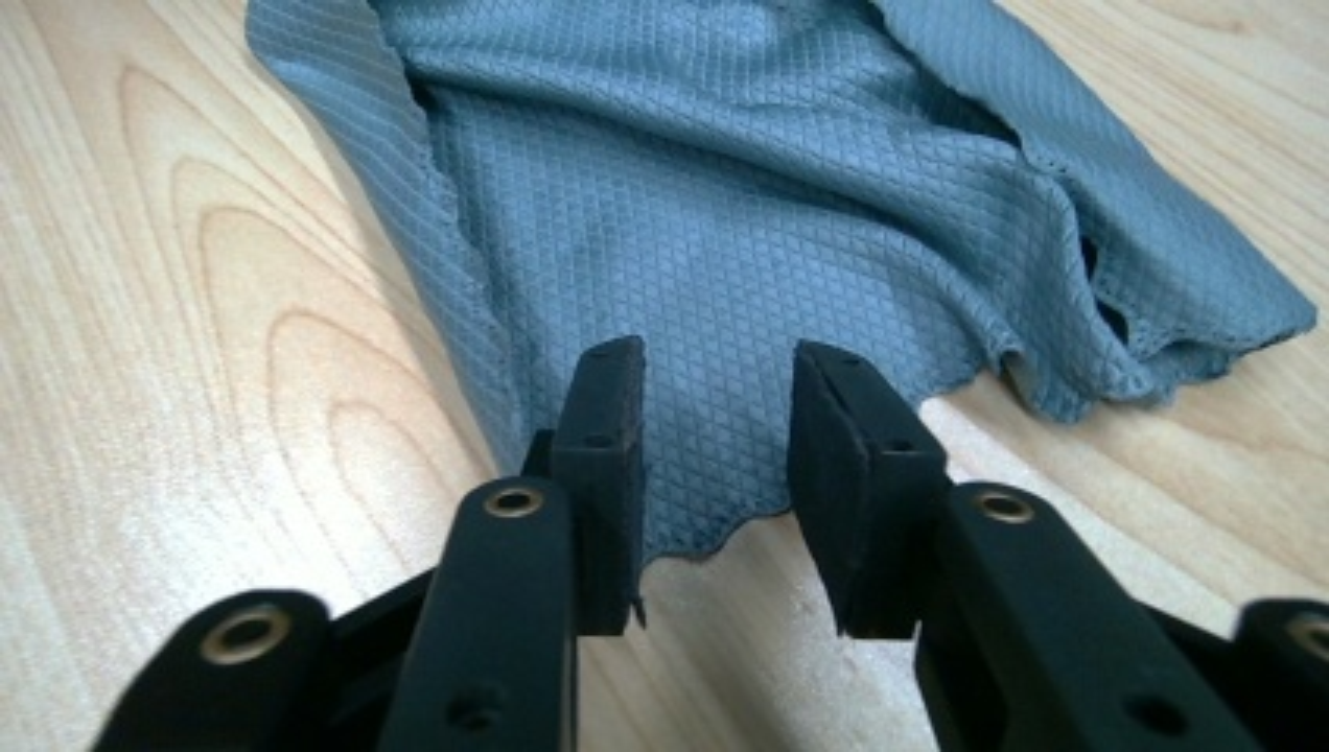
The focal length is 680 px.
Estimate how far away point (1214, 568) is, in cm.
10.9
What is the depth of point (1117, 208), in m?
0.117
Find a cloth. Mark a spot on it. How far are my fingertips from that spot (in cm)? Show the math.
Where the fingertips would meet: pixel (717, 415), depth: about 11.2 cm
Cloth: pixel (753, 173), depth: about 12.6 cm
Ahead = object depth - fingertip depth = 12.6 - 11.2 = 1.4 cm
Right of the fingertips: about 0.8 cm
Down from the fingertips: about -4.4 cm
Total distance = sqrt(ahead^2 + right^2 + down^2) = sqrt(1.4^2 + 0.8^2 + (-4.4)^2) = 4.7 cm
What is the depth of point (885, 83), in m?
0.145
